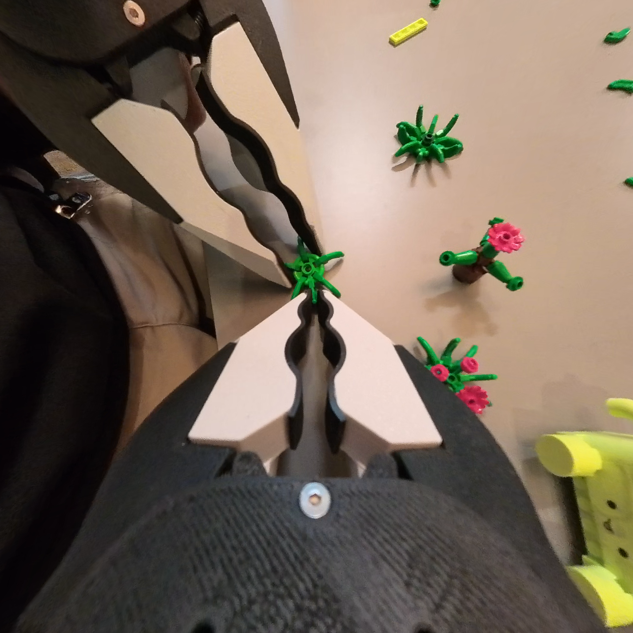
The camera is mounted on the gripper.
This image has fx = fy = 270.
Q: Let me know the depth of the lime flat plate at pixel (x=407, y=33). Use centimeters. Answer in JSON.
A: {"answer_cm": 20.5}
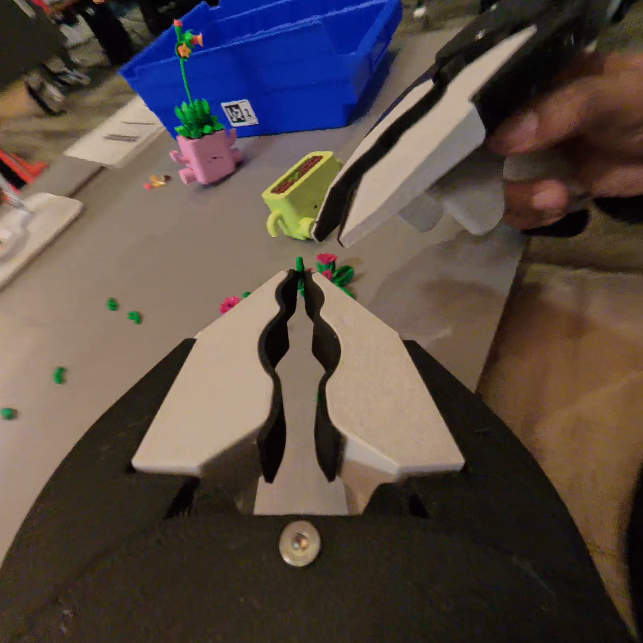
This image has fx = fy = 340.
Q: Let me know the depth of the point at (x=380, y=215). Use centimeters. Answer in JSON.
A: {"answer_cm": 13.1}
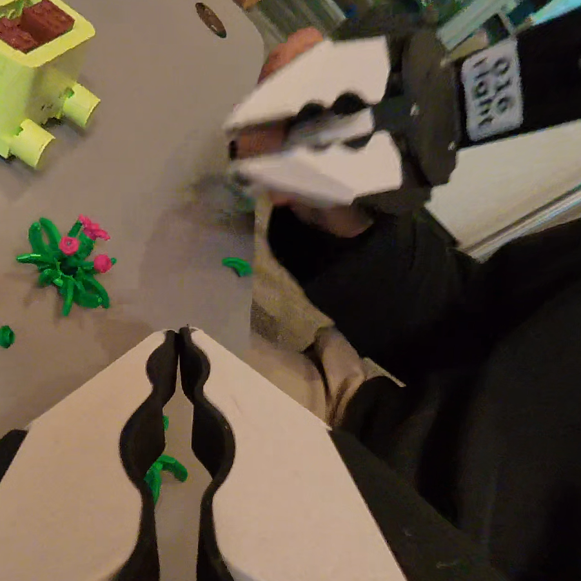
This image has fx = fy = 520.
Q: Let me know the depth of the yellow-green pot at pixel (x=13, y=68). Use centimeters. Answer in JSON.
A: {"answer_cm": 19.5}
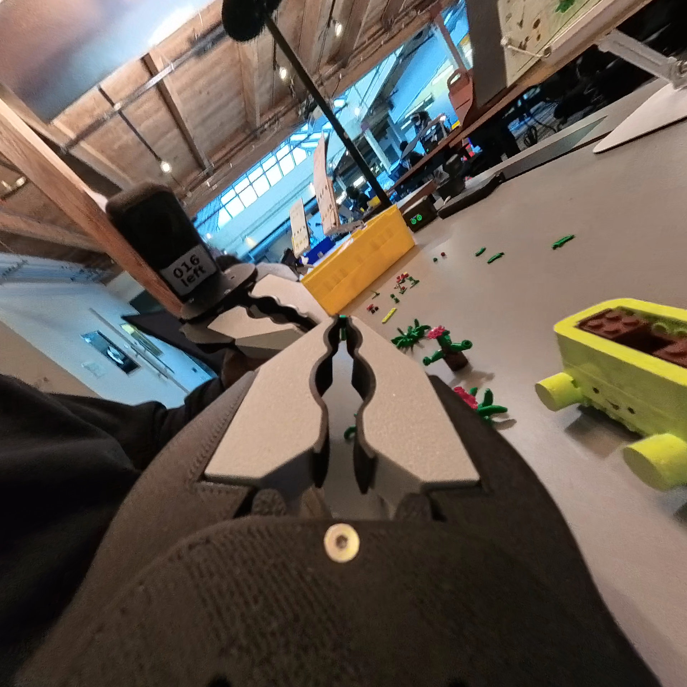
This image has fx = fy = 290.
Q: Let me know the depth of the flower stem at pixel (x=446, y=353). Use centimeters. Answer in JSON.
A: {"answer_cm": 23.3}
